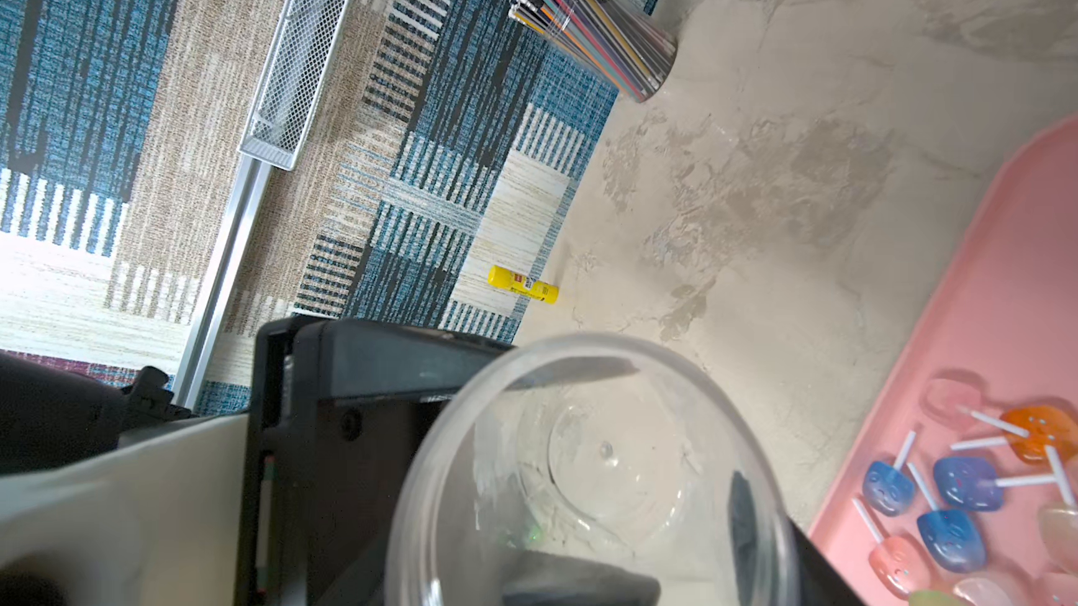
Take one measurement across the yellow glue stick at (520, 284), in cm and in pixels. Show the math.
Physical size ≈ 9.8 cm
Edges: (488, 273), (556, 297)
Size in the image = √((556 - 488)² + (297 - 273)²) = 72 px
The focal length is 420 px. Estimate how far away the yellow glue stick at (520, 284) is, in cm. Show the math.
Distance = focal length × physical size / size in the image = 420 × 9.8 / 72 = 57.2 cm
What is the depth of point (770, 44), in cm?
37.6
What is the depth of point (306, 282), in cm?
61.6
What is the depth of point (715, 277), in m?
0.352
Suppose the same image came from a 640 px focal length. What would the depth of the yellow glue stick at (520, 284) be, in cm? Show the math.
Distance = focal length × physical size / size in the image = 640 × 9.8 / 72 = 87.1 cm
